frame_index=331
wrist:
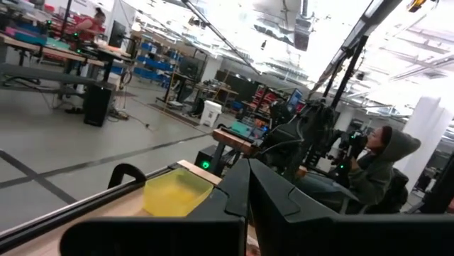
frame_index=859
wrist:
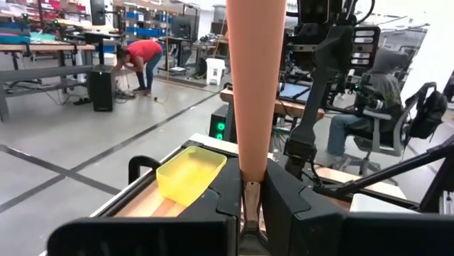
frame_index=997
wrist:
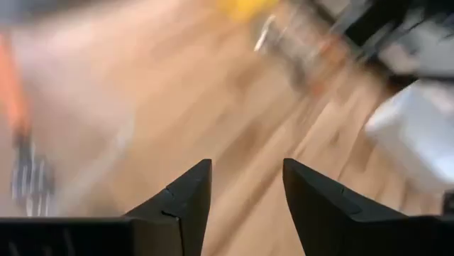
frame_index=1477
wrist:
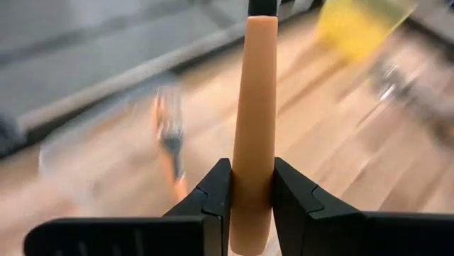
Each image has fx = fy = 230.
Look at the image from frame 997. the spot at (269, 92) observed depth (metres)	0.4
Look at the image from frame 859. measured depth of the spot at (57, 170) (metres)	2.0
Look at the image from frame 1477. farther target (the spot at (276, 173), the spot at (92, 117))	spot at (92, 117)
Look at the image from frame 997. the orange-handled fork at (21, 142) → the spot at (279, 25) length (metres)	0.5
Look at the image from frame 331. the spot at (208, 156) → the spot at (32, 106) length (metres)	2.6
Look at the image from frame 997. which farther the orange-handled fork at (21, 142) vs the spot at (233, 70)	spot at (233, 70)
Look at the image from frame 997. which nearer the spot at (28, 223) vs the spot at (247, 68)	spot at (28, 223)
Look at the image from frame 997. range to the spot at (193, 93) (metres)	0.4
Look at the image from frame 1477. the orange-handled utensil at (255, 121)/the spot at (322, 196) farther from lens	orange-handled utensil at (255, 121)
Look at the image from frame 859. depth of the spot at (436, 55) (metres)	4.1
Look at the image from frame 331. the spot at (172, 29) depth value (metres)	5.5
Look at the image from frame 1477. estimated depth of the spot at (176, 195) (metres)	0.3
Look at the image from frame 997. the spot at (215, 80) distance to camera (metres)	0.4
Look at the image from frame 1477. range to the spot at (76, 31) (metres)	1.5
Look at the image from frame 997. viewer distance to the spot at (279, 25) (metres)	0.5
